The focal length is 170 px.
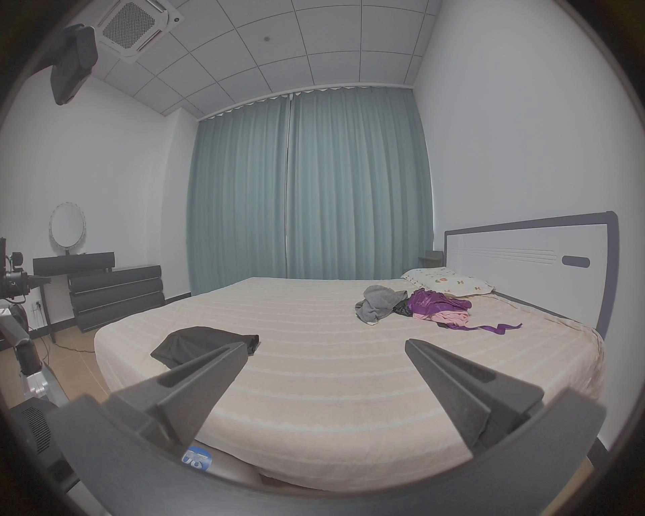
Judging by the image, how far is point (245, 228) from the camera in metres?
2.047

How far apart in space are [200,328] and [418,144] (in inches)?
100.61

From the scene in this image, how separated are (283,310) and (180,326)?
18.82 inches

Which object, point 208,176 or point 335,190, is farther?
point 208,176

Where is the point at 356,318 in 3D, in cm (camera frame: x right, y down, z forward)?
(15.1, 26.3, 72.5)

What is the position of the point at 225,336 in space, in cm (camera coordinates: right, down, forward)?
(-32.8, 26.5, 51.4)

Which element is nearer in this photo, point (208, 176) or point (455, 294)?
point (455, 294)

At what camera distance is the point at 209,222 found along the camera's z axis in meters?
2.120

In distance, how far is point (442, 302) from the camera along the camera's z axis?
645 mm

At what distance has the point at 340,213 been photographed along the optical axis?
187.5 cm

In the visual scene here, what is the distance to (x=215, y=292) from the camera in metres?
1.168

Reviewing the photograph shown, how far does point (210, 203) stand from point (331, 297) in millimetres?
2162

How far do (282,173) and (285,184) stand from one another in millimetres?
162

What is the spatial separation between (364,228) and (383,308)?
1259 millimetres

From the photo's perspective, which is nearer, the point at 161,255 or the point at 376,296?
the point at 376,296

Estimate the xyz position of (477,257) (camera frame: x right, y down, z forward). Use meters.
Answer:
(1.118, -0.002, 0.994)

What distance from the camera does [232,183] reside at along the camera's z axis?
2.039 metres

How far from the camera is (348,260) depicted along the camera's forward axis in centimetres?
189.8

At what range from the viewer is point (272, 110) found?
6.228 feet

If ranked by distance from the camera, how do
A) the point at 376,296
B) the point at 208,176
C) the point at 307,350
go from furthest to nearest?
1. the point at 208,176
2. the point at 376,296
3. the point at 307,350

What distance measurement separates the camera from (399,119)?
5.576 feet

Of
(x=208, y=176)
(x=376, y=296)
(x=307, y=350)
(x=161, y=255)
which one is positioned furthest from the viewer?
(x=208, y=176)

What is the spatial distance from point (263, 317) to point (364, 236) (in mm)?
1422
